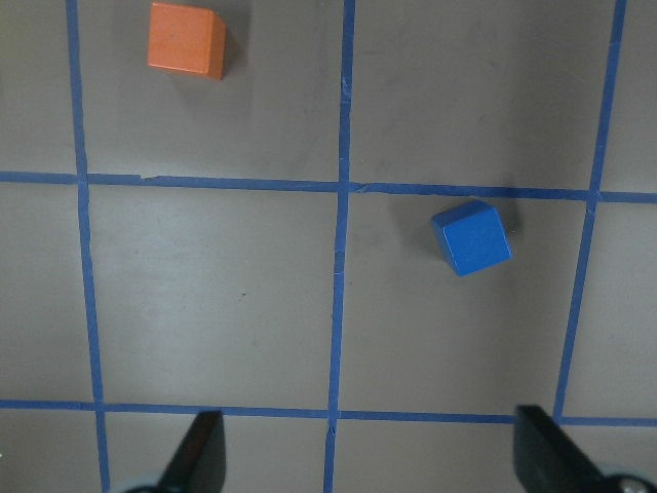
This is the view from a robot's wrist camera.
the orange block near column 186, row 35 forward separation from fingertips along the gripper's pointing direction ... 24 centimetres
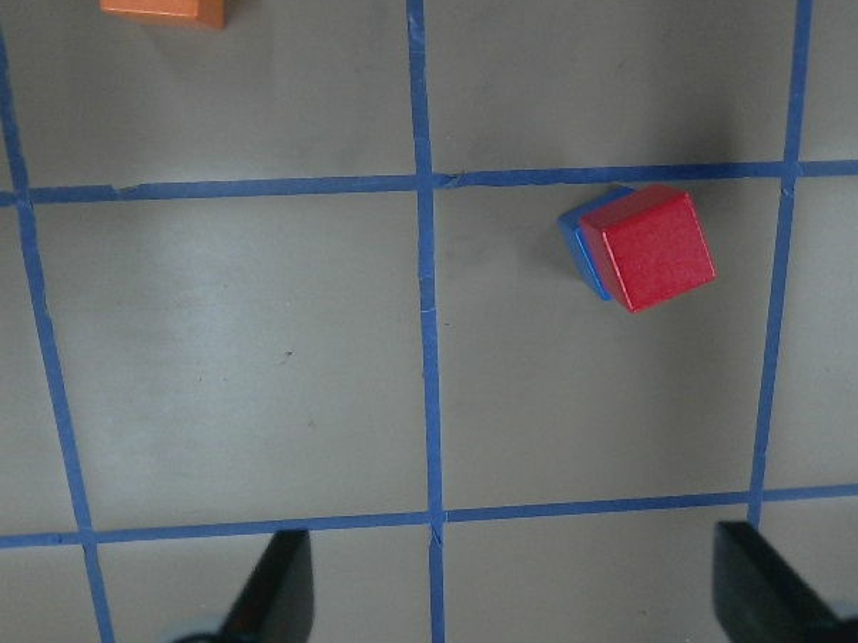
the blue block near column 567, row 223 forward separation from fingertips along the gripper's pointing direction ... 26 centimetres
